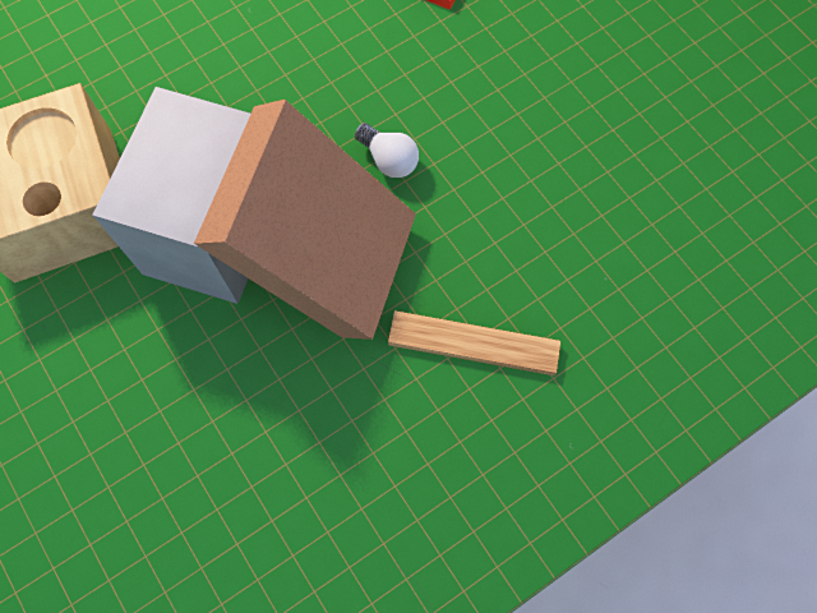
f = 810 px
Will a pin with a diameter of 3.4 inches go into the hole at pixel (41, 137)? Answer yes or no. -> No.
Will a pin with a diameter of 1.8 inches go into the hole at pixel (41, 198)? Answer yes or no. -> No.
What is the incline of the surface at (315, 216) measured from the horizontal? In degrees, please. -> 51
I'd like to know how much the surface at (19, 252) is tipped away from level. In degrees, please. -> 90
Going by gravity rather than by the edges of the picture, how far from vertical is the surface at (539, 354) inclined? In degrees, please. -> 90
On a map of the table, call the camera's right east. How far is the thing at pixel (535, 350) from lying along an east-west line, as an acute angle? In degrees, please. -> 11
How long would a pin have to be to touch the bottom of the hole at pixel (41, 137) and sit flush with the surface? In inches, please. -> 0.2
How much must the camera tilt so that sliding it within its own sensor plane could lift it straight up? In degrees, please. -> 71
